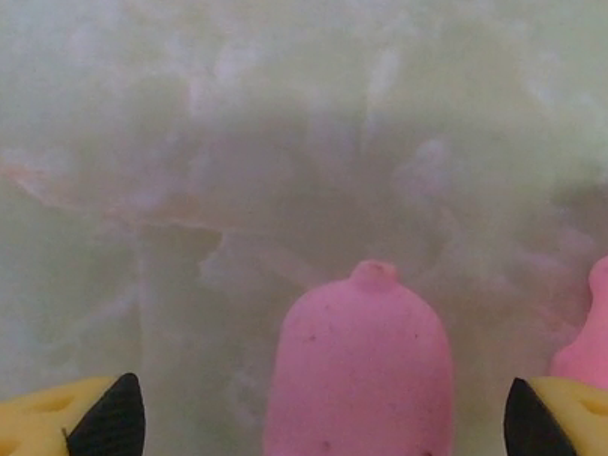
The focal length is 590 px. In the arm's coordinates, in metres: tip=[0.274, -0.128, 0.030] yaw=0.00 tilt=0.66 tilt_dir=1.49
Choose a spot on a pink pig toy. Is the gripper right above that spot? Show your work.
Pink pig toy: pixel (357, 443)
Spot straight below the gripper: (325, 368)
Offset right in the picture ≈ 0.005 m
Offset up in the picture ≈ -0.010 m
Picture right, in the arm's axes = (cos(yaw), sin(yaw)) = (cos(0.00), sin(0.00)) = (1.000, 0.000)
Picture up, in the arm's axes = (-sin(yaw), cos(yaw)) = (0.000, 1.000)
Move = offset right × picture right + offset up × picture up = 0.005 × (1.000, 0.000) + (-0.010) × (0.000, 1.000) = (0.005, -0.010) m
Goal = tip + move = (0.274, -0.128) + (0.005, -0.010) = (0.279, -0.138) m
Distance to move = √(0.005² + (-0.010)²) = 0.011 m
Lined up (within 0.02 m)? 0.011 < 0.02, so yes
